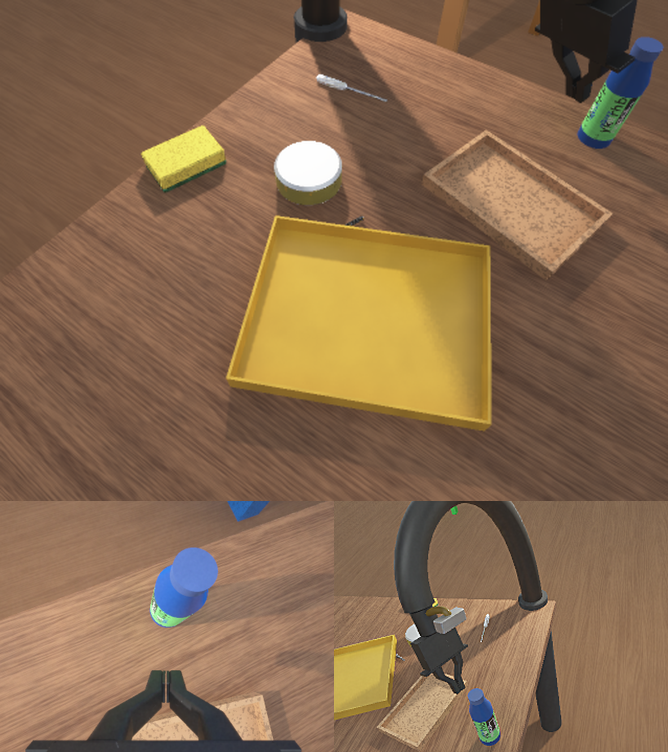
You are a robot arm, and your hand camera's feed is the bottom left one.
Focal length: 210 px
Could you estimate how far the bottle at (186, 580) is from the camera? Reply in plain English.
That's 0.129 meters.

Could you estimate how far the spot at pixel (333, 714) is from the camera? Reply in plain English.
That's 0.285 meters.

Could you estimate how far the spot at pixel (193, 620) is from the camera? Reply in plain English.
That's 0.275 meters.

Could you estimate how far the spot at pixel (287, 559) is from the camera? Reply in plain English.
That's 0.304 meters.

